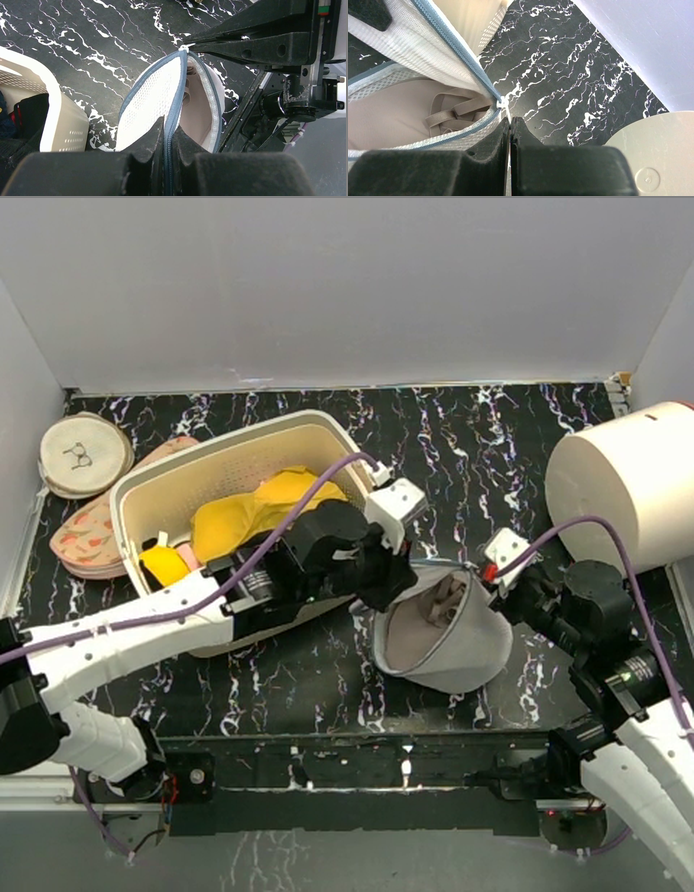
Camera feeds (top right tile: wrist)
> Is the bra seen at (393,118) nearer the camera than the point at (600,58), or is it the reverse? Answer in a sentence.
The nearer one is the bra seen at (393,118).
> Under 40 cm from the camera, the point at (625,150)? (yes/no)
yes
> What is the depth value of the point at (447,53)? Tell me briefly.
Close to 11.0 cm.
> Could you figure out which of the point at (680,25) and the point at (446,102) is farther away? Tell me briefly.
Looks like the point at (680,25).
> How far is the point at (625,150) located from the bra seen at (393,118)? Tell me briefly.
Just about 36.2 cm.
